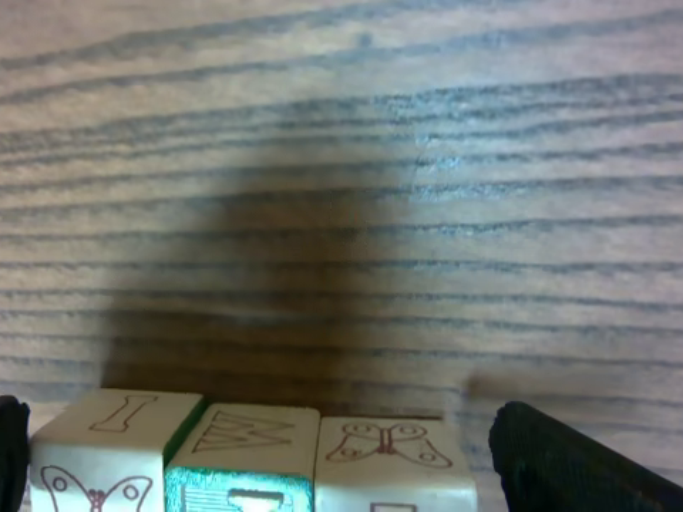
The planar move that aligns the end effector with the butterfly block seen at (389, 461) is 2.2 centimetres right and 0.2 centimetres down.
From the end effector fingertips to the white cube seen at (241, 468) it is 1.2 centimetres.
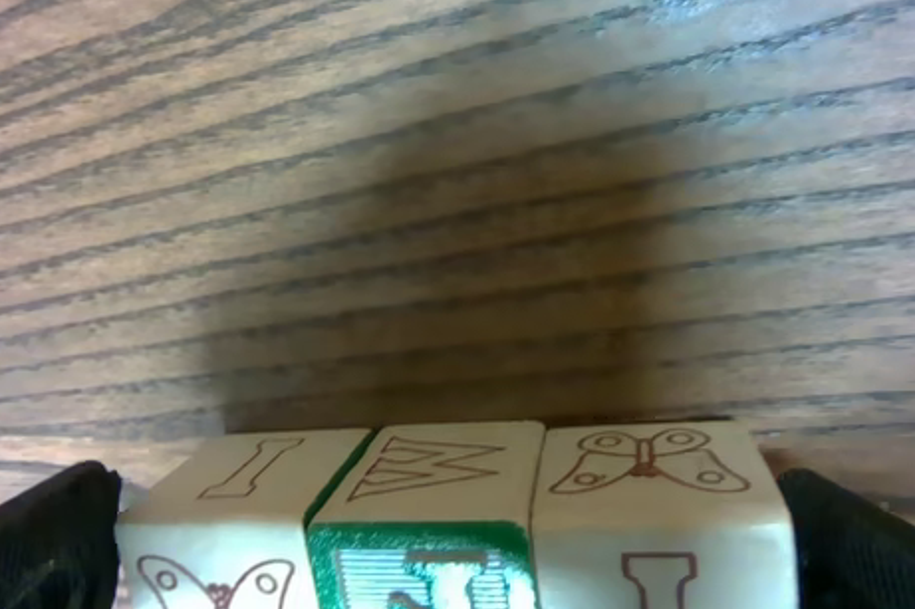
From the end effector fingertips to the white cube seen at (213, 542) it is 3.4 centimetres.
